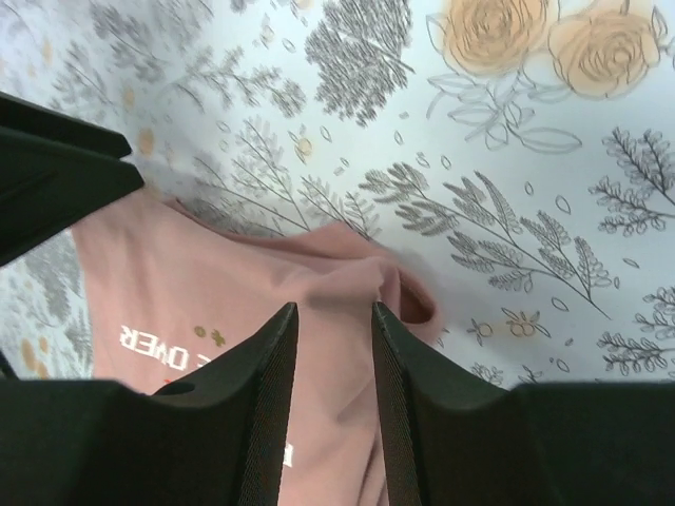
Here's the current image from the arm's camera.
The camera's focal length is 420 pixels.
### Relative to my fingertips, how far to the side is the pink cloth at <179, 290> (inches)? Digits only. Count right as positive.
-3.4

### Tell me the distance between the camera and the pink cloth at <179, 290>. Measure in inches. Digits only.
9.1

